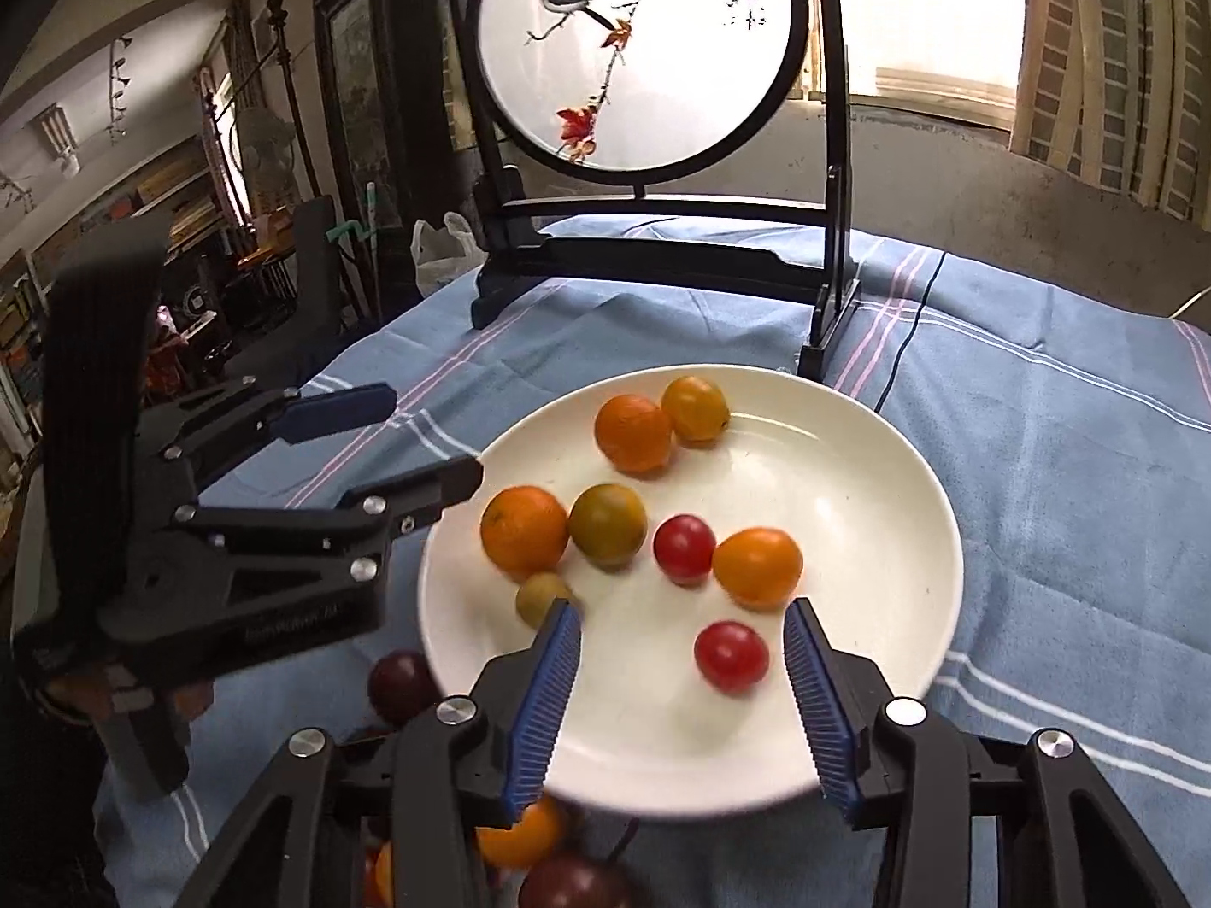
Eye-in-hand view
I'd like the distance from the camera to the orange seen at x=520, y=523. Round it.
9 inches
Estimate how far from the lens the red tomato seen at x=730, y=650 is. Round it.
8 inches
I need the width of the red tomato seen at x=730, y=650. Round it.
1 inch
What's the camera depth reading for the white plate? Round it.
11 inches
